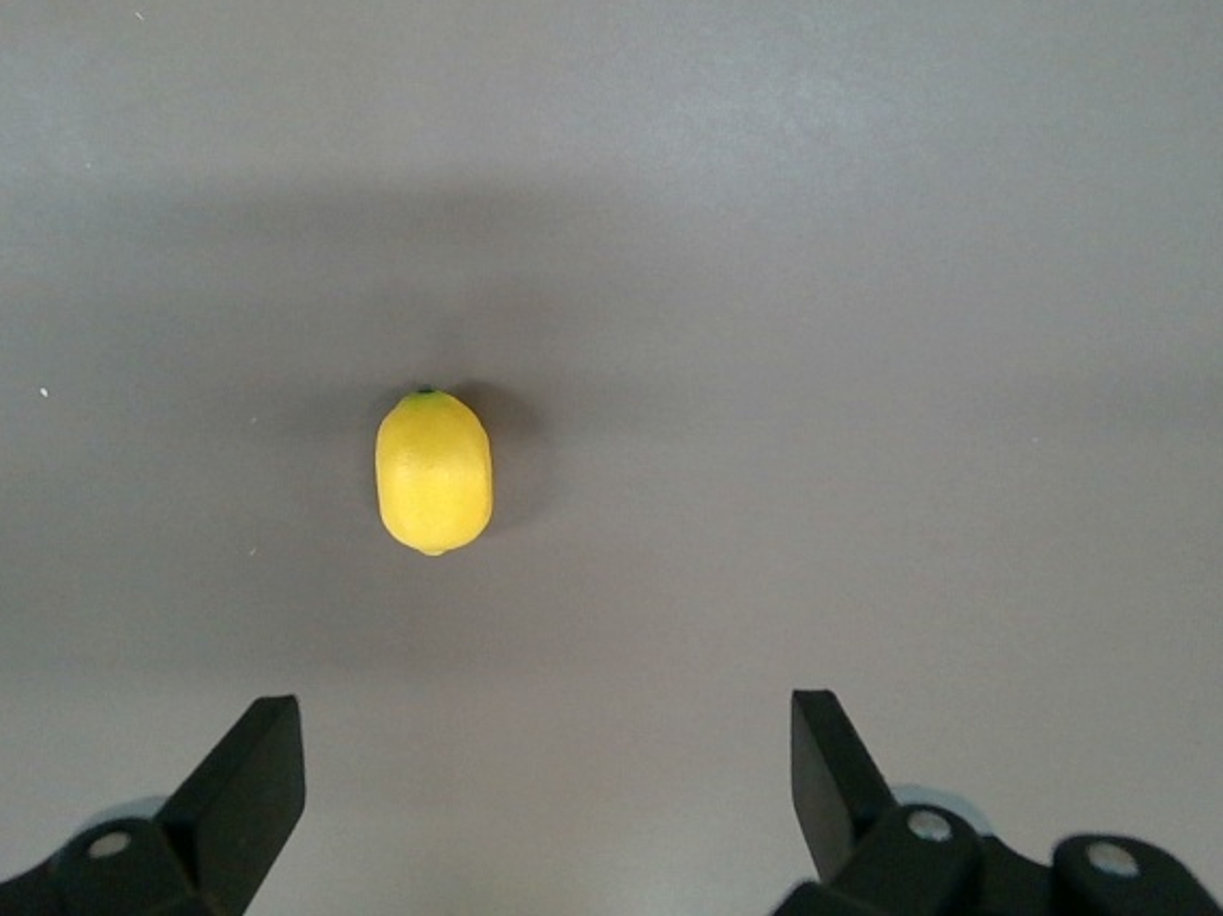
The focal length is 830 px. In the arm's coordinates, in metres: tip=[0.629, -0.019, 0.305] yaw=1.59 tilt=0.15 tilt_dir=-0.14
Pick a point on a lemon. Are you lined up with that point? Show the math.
Lemon: pixel (432, 438)
Going straight down, the gripper lands at: (589, 365)
Error right in the picture ~ -0.078 m
Error up in the picture ~ -0.026 m
Picture right, in the arm's axes = (cos(yaw), sin(yaw)) = (cos(1.59), sin(1.59)) = (-0.019, 1.000)
Picture up, in the arm's axes = (-sin(yaw), cos(yaw)) = (-1.000, -0.019)
Move = error right * picture right + error up * picture up = -0.078 * (-0.019, 1.000) + (-0.026) * (-1.000, -0.019) = (0.027, -0.078) m
Target = tip + move = (0.629, -0.019) + (0.027, -0.078) = (0.656, -0.097) m
Distance to move = sqrt(0.027**2 + (-0.078)**2) = 0.083 m
Lined up (within 0.02 m)? 0.083 >= 0.02, so no
